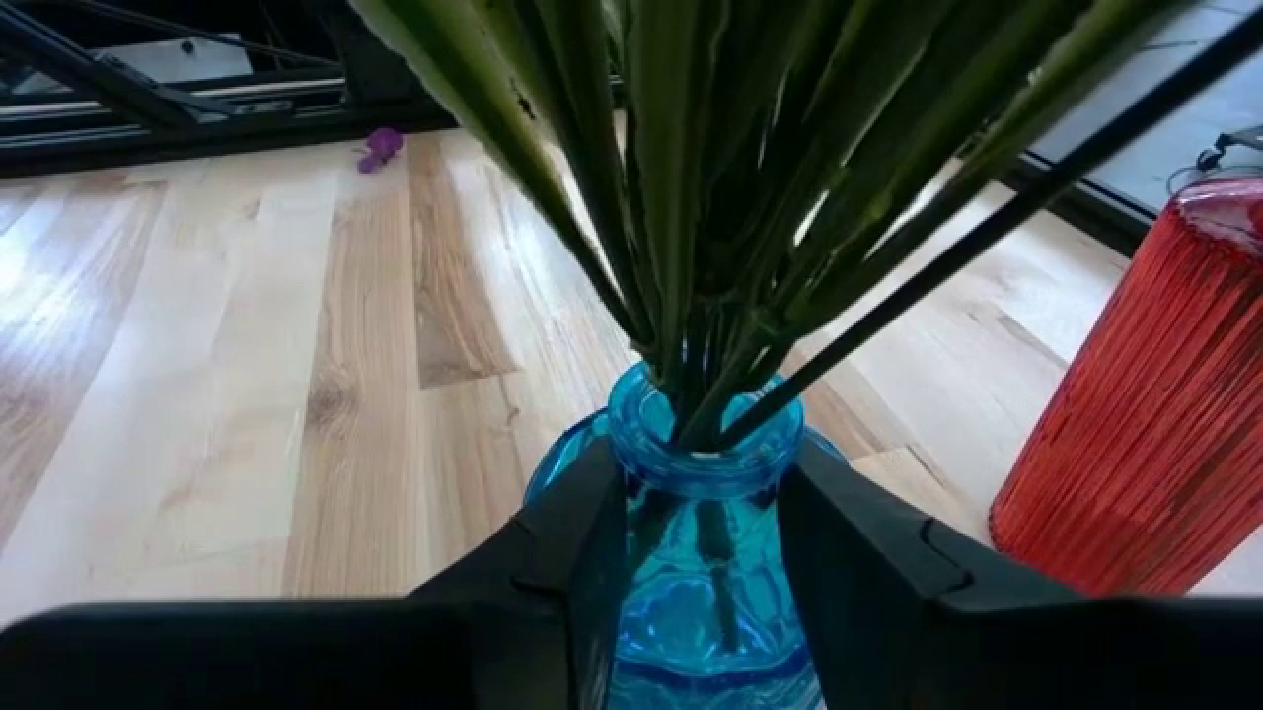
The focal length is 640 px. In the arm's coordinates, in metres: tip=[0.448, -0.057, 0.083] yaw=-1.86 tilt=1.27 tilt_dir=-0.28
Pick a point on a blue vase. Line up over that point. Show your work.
Blue vase: pixel (695, 533)
Where the gripper would land: (686, 708)
Error right in the picture ≈ -0.002 m
Error up in the picture ≈ -0.014 m, after correcting for the viewing angle (in raw pixels, the point is above the landing spot)
Picture right, in the arm's axes = (cos(yaw), sin(yaw)) = (cos(-1.86), sin(-1.86)) = (-0.285, -0.958)
Picture up, in the arm's axes = (-sin(yaw), cos(yaw)) = (0.958, -0.285)
Move = error right × picture right + error up × picture up = -0.002 × (-0.285, -0.958) + (-0.014) × (0.958, -0.285) = (-0.013, 0.006) m
Goal = tip + move = (0.448, -0.057) + (-0.013, 0.006) = (0.435, -0.051) m
Length of the move = √((-0.013)² + 0.006²) = 0.014 m
Lined up already (within 0.02 m)? 0.014 < 0.02, so yes
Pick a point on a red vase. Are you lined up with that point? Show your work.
Red vase: pixel (1145, 397)
Where the gripper would land: (686, 708)
Error right in the picture ≈ 0.106 m
Error up in the picture ≈ 0.037 m
Picture right, in the arm's axes = (cos(yaw), sin(yaw)) = (cos(-1.86), sin(-1.86)) = (-0.285, -0.958)
Picture up, in the arm's axes = (-sin(yaw), cos(yaw)) = (0.958, -0.285)
Move = error right × picture right + error up × picture up = 0.106 × (-0.285, -0.958) + 0.037 × (0.958, -0.285) = (0.005, -0.112) m
Goal = tip + move = (0.448, -0.057) + (0.005, -0.112) = (0.453, -0.169) m
Length of the move = √(0.005² + (-0.112)²) = 0.112 m
Lined up (within 0.02 m)? 0.112 ≥ 0.02, so no
